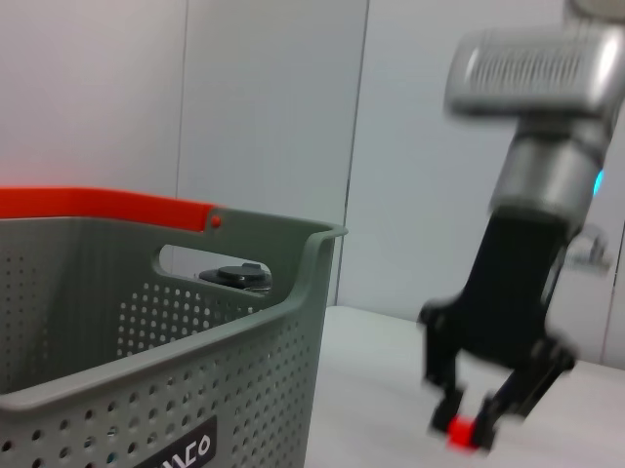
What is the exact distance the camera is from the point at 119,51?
513mm

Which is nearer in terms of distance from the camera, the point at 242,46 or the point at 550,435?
the point at 550,435

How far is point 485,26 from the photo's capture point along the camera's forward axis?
0.83m

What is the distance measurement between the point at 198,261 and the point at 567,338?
1.706ft

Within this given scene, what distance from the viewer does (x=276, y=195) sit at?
760mm

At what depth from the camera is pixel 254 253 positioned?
0.45 meters

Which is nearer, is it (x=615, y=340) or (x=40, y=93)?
(x=40, y=93)

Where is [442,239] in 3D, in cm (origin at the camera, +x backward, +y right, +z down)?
(-88.1, 20.3, 0.2)

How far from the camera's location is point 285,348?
0.34m

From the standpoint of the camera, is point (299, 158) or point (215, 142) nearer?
point (215, 142)

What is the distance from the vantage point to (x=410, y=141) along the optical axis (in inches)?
34.85

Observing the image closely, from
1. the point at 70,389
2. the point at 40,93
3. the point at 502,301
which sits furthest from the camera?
the point at 40,93

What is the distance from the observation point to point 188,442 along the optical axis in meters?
0.26

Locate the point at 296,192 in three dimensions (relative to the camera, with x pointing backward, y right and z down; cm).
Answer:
(-80.0, -1.3, -6.1)

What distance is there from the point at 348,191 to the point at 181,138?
0.39 meters

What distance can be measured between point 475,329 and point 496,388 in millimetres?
307

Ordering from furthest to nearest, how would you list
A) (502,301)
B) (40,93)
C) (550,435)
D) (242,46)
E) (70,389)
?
(242,46), (550,435), (40,93), (502,301), (70,389)

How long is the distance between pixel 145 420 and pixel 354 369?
46.1 centimetres

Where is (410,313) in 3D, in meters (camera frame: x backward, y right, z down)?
(-0.910, 0.160, 0.116)

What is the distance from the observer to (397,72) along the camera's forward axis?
2.899 ft

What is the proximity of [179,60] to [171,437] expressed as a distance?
0.42 meters

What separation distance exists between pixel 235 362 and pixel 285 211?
50.6 centimetres

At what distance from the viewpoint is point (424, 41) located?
2.839ft
